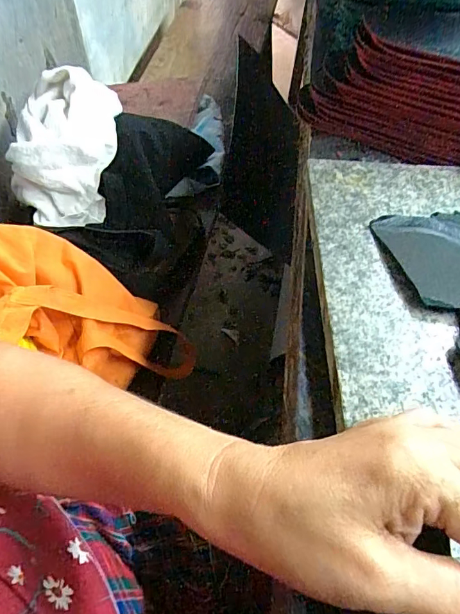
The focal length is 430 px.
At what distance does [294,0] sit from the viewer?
2.08m

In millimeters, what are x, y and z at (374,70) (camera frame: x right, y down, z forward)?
(128, -210, 379)

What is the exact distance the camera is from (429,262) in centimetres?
30.3

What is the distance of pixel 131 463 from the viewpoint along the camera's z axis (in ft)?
0.67

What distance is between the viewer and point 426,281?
0.968 feet

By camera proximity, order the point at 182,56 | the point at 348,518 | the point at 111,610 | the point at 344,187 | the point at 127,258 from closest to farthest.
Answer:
1. the point at 348,518
2. the point at 111,610
3. the point at 344,187
4. the point at 127,258
5. the point at 182,56

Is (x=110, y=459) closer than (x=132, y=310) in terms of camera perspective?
Yes

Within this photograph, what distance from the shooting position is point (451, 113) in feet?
1.25

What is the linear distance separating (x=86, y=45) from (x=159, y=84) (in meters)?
0.23

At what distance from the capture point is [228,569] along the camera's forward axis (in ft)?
1.21

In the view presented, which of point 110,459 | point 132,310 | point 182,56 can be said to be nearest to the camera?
point 110,459

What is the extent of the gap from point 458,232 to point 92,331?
1.211 ft

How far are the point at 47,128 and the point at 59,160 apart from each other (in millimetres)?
59

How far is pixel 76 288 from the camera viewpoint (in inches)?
18.79

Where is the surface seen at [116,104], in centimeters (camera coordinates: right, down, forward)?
(-17.8, -31.8, 67.4)

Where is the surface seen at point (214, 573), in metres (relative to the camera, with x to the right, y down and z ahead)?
(-0.013, 0.230, 0.367)

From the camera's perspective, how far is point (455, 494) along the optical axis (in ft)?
0.48

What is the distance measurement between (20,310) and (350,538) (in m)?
0.39

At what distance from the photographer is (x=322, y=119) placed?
43.8cm

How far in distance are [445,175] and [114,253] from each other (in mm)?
420

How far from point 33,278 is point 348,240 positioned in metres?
0.33

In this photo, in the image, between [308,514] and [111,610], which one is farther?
[111,610]

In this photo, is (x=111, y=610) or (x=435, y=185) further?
(x=435, y=185)
